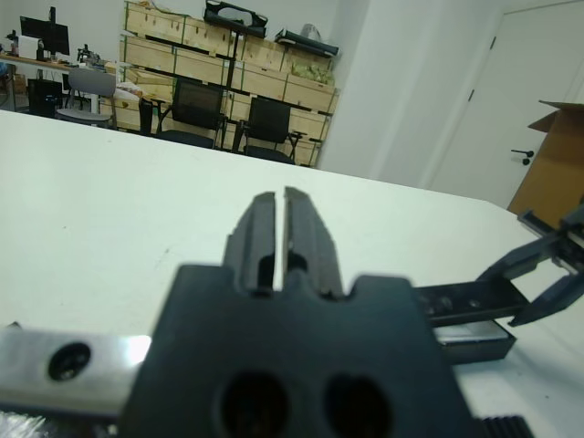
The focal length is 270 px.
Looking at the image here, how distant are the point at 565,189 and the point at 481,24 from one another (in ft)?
4.96

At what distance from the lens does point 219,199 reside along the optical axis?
0.37 meters

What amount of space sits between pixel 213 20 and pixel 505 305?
2.65 meters

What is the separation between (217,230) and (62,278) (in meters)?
0.14

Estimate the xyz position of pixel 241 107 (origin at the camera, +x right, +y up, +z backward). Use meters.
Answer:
(-0.335, 1.022, -2.418)

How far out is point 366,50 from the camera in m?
2.16

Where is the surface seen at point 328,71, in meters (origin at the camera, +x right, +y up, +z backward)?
(0.463, 1.374, -2.473)

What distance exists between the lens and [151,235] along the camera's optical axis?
26.1 cm

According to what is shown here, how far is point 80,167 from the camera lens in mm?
362

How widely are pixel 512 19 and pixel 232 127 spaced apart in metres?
2.37

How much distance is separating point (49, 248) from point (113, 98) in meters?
2.37

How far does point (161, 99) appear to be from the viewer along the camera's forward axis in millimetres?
2236

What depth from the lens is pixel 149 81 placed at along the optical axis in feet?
7.33

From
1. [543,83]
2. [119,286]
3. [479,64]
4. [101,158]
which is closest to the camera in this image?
[119,286]

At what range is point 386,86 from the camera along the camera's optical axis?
2.28m

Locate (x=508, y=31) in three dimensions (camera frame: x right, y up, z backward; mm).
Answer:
(1772, 1460, -1988)

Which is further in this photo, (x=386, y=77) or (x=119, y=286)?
(x=386, y=77)

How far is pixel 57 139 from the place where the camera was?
1.427ft

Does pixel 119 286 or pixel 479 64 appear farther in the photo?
pixel 479 64

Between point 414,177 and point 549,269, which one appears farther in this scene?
point 414,177

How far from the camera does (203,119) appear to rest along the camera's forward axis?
2.18 metres

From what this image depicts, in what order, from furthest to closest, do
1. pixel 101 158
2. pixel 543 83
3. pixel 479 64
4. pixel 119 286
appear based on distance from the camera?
pixel 479 64, pixel 543 83, pixel 101 158, pixel 119 286

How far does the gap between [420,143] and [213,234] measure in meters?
2.73
